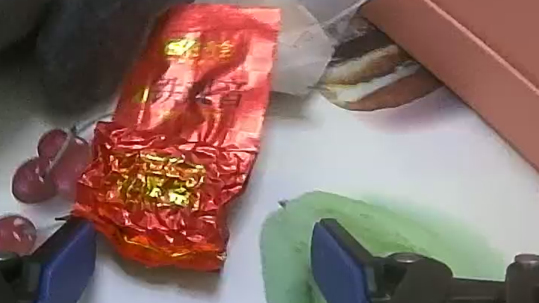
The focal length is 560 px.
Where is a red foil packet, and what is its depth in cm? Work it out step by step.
Position in the image: (184, 139)
Edge pixels: (116, 107), (257, 153)
Size in pixels = √((257 − 116)² + (153 − 107)²) = 148 px
Actual size ≈ 5.1 cm
Distance from the camera = focal length × actual size / size in pixels = 560 × 5.1 / 148 = 19.3 cm
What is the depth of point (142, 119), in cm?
18.4
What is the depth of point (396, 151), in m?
0.213
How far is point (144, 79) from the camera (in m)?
0.196
